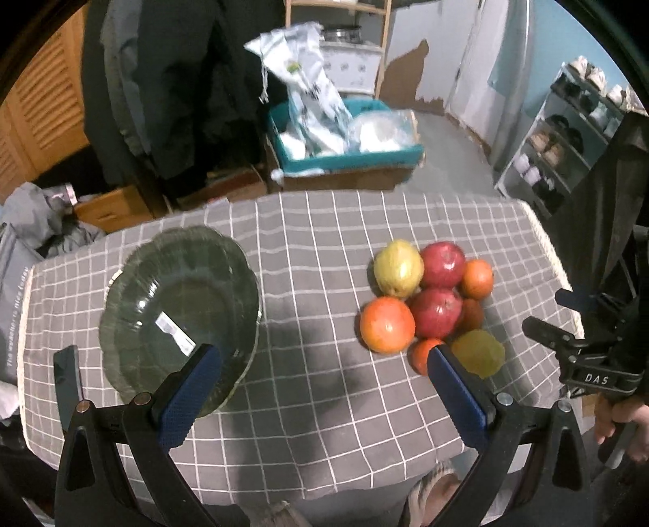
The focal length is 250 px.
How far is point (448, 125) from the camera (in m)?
1.399
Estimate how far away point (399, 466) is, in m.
0.200
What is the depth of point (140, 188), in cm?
60.7
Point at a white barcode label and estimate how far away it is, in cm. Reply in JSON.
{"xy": [185, 344], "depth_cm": 26.8}
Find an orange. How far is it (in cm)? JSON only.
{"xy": [386, 319], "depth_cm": 25.1}
